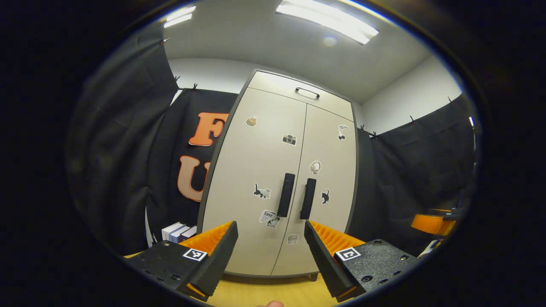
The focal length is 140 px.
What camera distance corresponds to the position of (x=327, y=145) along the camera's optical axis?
48.1 cm

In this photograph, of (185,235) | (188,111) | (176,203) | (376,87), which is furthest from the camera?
(376,87)

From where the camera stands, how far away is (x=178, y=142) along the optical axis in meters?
0.850

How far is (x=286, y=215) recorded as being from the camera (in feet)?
1.168

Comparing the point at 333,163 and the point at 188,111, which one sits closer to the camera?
the point at 333,163

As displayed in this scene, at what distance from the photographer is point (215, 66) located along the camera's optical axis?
5.466ft

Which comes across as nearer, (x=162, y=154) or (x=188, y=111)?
(x=162, y=154)

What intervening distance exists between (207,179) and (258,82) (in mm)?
490

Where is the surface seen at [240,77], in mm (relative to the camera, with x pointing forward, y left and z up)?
(1718, 476, 1338)

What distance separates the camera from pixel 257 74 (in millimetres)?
547

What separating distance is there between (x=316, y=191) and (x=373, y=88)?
2.692m

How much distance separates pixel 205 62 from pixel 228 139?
2.386m

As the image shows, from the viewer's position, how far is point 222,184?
0.380m

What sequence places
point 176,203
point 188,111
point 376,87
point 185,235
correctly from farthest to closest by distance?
point 376,87 → point 188,111 → point 176,203 → point 185,235

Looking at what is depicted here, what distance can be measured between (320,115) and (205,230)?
64.0 cm

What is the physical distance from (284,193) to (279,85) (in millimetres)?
514

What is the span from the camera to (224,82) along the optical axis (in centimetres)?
162.8

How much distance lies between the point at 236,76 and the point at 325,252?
225.3 centimetres

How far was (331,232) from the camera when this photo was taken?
0.340 ft

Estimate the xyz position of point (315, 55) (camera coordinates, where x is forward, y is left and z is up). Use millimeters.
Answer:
(1535, -696, 1804)

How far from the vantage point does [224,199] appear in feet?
1.210

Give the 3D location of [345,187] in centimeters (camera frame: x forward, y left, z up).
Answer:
(43.7, -27.0, -13.6)

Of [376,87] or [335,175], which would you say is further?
[376,87]
